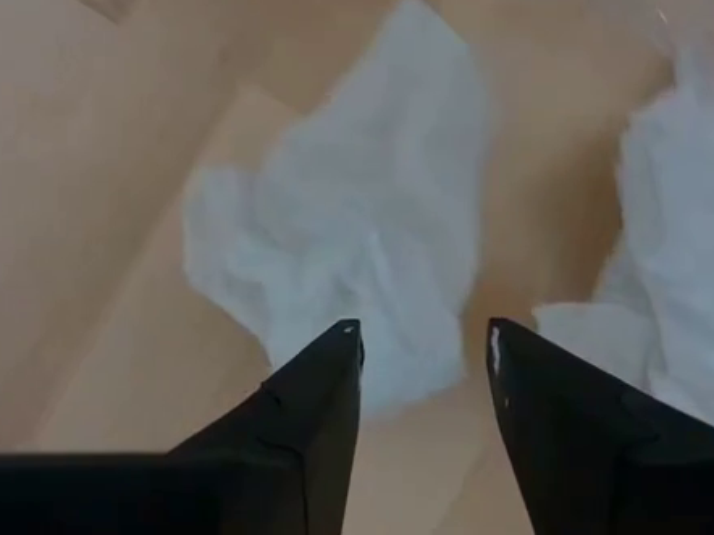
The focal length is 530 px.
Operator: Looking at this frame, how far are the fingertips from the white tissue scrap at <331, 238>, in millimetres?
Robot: 62 millimeters
